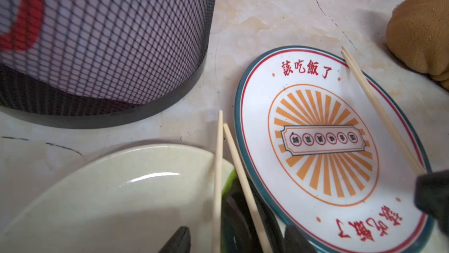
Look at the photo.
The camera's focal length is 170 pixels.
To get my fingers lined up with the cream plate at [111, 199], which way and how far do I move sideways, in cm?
7.7 cm left.
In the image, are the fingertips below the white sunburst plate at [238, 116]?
Yes.
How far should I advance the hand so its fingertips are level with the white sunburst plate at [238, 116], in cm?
6.3 cm.
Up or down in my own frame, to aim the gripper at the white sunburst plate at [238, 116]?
Up.
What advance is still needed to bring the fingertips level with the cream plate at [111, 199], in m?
0.014 m.
